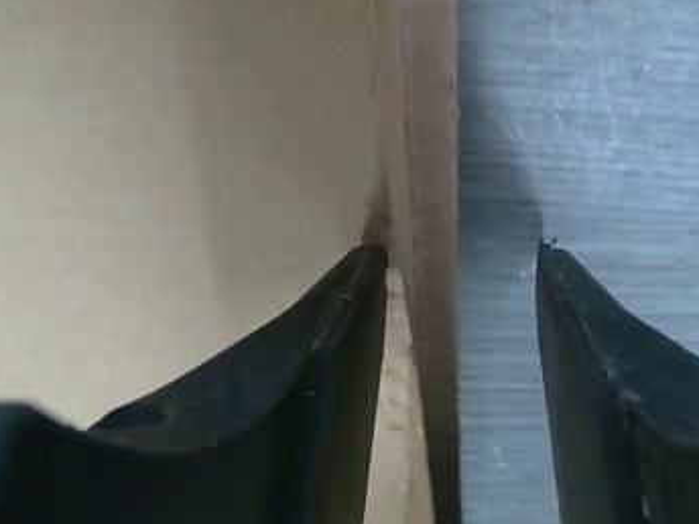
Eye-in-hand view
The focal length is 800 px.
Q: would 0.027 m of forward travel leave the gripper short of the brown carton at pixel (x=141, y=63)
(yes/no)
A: no
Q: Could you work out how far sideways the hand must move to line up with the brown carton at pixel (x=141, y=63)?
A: left 0.050 m
